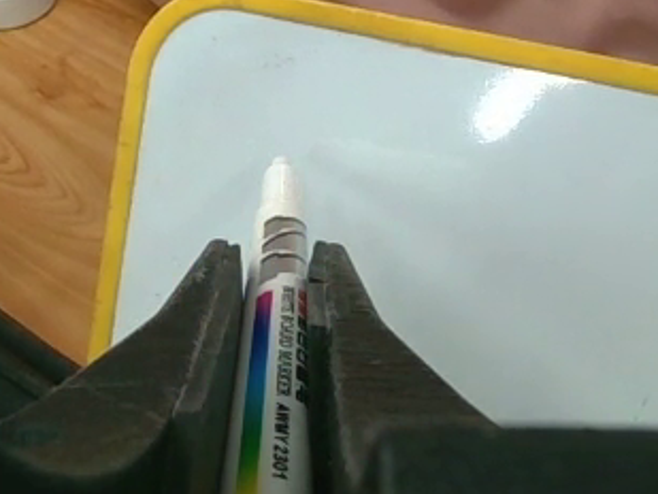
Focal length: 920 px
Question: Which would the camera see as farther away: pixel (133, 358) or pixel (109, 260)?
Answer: pixel (109, 260)

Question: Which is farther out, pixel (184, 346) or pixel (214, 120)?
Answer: pixel (214, 120)

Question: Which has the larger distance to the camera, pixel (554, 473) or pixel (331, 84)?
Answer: pixel (331, 84)

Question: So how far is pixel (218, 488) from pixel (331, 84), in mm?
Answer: 126

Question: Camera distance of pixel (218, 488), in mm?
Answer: 97

